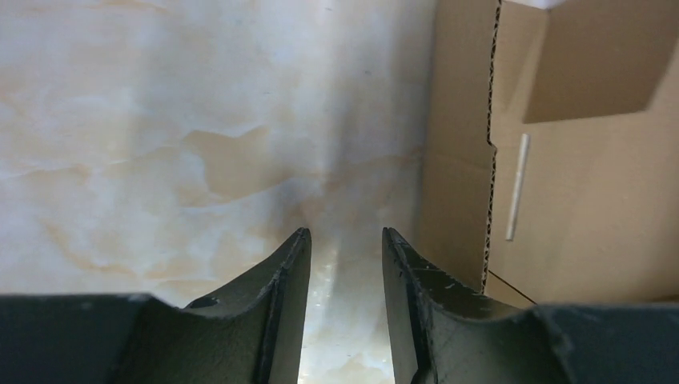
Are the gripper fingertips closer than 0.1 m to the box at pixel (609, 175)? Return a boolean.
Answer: False
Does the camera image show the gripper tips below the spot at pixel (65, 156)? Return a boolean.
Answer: True
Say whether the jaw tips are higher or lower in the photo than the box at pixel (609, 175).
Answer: Lower
